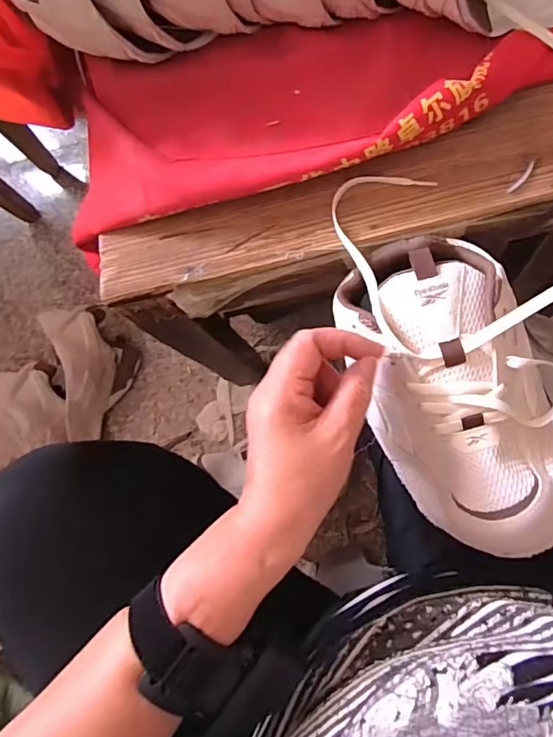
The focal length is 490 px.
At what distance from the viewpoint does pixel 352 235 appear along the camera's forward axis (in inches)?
14.79

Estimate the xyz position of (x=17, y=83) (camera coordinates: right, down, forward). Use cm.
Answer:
(-21.6, -24.7, 43.5)

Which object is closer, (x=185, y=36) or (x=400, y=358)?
(x=400, y=358)

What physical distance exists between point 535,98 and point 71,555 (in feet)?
1.676

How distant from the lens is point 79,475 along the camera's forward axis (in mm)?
420

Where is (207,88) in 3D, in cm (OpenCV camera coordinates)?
(-5.8, -24.5, 41.7)

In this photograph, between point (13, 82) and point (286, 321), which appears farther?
point (286, 321)

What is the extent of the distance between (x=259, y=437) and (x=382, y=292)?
0.138 metres

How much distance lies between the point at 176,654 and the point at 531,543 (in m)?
0.220

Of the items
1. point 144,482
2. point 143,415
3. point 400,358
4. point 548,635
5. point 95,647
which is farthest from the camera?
point 143,415

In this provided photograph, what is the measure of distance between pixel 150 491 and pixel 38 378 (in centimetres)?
43.1

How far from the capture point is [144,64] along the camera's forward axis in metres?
0.422

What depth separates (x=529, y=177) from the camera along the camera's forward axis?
35.3cm

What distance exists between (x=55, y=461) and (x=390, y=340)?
10.44 inches

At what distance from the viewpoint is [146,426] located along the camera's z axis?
2.840 feet

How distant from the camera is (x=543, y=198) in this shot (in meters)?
0.351

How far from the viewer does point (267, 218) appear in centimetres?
38.5

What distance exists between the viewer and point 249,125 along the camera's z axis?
0.400 metres

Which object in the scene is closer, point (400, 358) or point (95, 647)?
point (95, 647)

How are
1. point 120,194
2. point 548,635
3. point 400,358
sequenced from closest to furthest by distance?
point 548,635
point 400,358
point 120,194

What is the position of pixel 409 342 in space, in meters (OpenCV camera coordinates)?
(0.097, -0.021, 0.342)

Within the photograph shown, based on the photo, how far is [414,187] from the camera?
36.9cm

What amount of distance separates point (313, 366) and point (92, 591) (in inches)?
10.09
